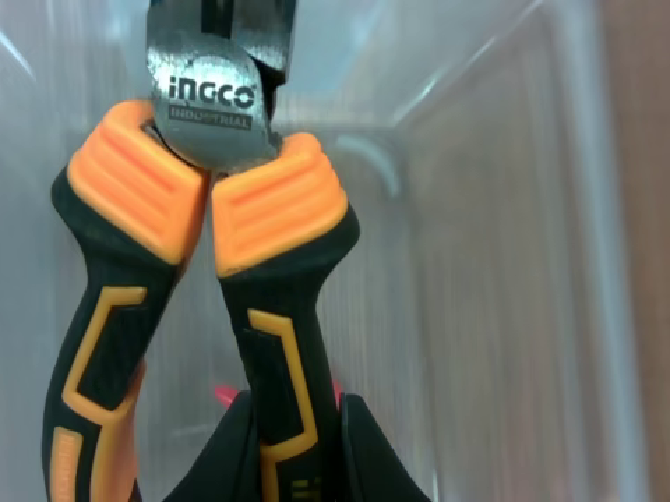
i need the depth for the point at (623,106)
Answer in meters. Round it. 0.26 meters
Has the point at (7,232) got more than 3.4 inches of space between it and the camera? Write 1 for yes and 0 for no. 1
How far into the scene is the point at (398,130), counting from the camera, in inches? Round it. 9 inches
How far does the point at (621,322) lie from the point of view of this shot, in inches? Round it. 10 inches
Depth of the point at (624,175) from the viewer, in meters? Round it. 0.26 meters
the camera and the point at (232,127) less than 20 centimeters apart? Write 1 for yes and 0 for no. 1
